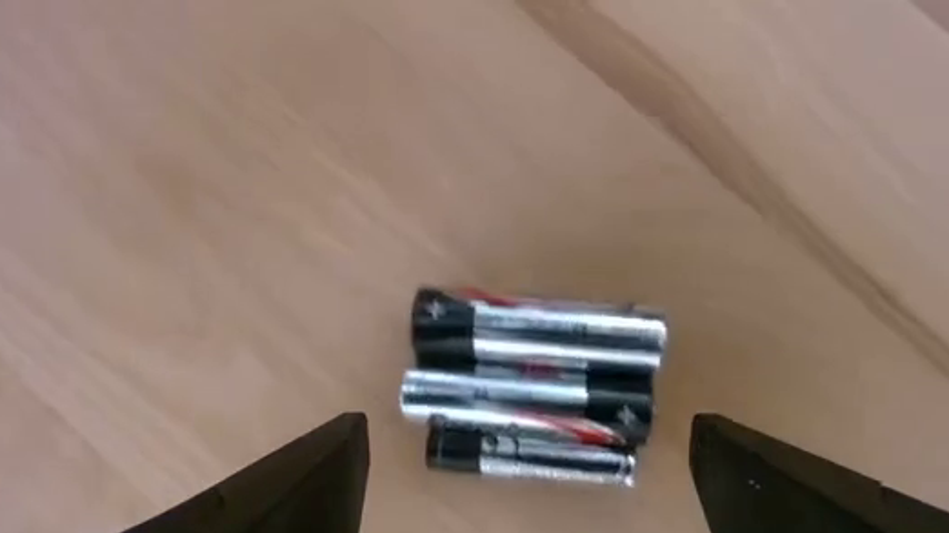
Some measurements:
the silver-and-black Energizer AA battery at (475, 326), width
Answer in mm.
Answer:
From the image, the width of the silver-and-black Energizer AA battery at (475, 326) is estimated at 12 mm.
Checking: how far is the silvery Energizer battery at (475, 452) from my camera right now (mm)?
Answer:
The silvery Energizer battery at (475, 452) lies at roughly 116 mm from the camera.
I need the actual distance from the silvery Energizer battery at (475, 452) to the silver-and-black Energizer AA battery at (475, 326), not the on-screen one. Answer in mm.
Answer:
Measured point to point, the silvery Energizer battery at (475, 452) and the silver-and-black Energizer AA battery at (475, 326) are 25 mm apart.
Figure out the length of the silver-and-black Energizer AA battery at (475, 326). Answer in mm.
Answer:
Tip to tip, the silver-and-black Energizer AA battery at (475, 326) measures about 48 mm.
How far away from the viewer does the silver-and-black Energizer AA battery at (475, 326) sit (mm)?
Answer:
The image puts the silver-and-black Energizer AA battery at (475, 326) at a depth of 113 mm.
